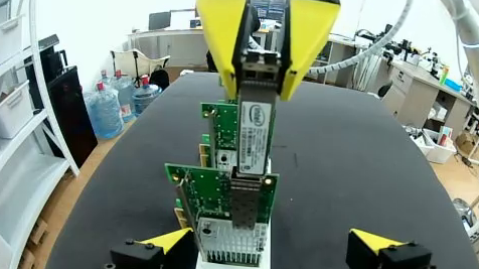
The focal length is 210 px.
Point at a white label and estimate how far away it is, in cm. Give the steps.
Position in the image: (255, 115)
Edge pixels: (248, 172), (256, 103)
Span in pixels = √((256 - 248)² + (172 - 103)²) = 69 px
Physical span ≈ 3.2 cm
Depth = focal length · physical span / span in pixels = 210 · 3.2 / 69 = 9.7 cm
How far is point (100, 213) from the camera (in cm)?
21.9
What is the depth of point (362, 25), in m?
2.310
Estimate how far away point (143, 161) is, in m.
0.311
